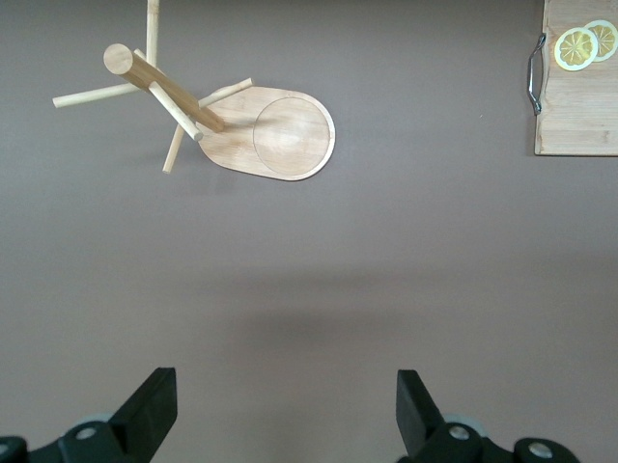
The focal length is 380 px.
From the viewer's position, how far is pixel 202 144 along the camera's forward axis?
1.925ft

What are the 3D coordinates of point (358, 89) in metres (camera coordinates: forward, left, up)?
(0.579, -0.072, 0.227)

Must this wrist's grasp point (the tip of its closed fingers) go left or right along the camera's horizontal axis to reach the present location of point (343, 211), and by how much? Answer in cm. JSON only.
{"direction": "right", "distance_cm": 6.0}

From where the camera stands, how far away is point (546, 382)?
62.1cm

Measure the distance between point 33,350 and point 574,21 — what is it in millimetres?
1007

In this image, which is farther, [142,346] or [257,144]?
[142,346]

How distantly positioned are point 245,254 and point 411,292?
27.8 centimetres

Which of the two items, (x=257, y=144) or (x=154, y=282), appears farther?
(x=154, y=282)

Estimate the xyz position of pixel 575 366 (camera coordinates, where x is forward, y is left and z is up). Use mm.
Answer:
(616, -437, -217)

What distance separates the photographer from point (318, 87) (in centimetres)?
58.0

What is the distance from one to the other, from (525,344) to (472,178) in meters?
0.290

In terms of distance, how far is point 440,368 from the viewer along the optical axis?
2.043 ft

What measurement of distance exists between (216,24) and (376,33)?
0.807ft

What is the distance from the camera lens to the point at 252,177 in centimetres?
59.7

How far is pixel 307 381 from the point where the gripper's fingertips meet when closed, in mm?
502

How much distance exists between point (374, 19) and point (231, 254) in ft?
1.404

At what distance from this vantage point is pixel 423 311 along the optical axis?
613 mm

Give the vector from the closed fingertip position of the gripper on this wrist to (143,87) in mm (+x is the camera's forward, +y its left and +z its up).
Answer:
(178, 145, 199)

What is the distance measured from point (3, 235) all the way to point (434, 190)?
711 millimetres

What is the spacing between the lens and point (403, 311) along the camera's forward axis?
0.614 meters

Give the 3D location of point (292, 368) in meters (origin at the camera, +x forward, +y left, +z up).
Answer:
(0.629, 0.034, -0.225)

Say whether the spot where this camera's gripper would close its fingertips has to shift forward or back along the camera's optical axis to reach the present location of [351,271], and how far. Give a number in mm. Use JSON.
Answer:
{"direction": "forward", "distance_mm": 445}

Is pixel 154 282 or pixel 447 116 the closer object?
pixel 447 116

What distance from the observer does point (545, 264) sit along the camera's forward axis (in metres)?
0.600

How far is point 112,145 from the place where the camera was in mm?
598
